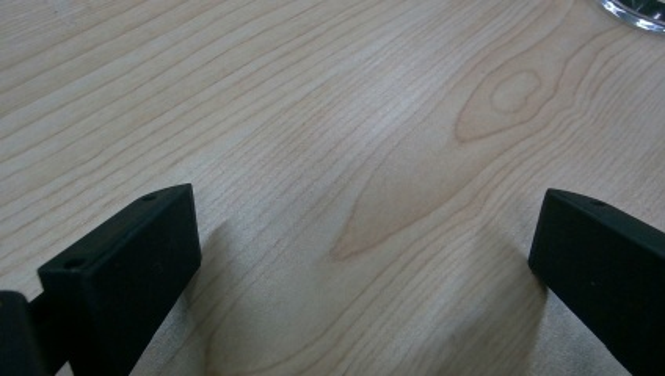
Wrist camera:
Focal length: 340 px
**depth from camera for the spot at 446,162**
Approximately 11.1 centimetres.

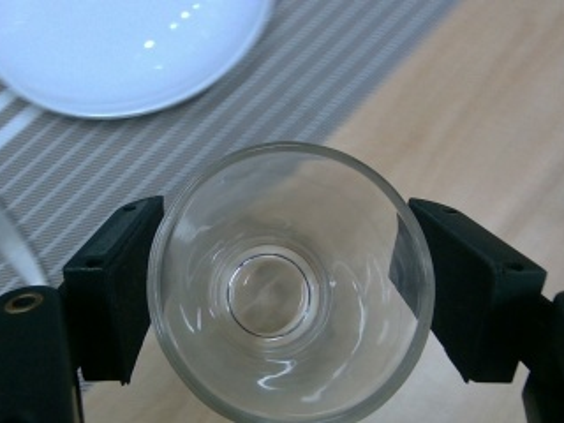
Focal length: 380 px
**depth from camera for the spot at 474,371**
Approximately 8.1 centimetres.

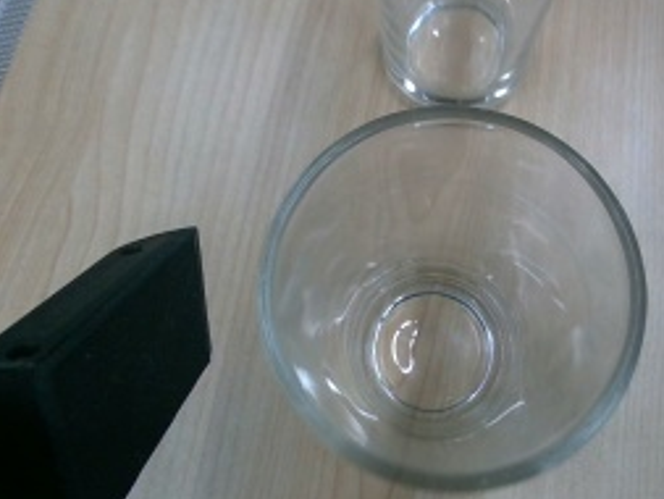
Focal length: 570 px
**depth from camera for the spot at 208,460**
Approximately 19.8 centimetres.

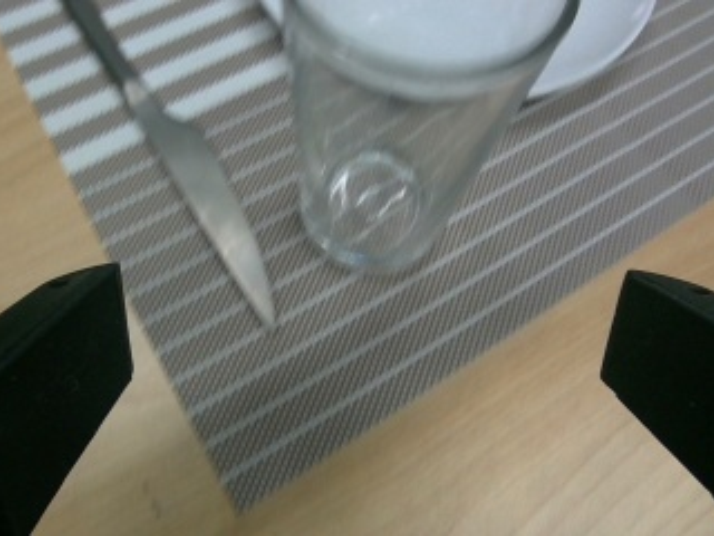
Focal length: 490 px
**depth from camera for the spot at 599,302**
Approximately 19.5 centimetres.

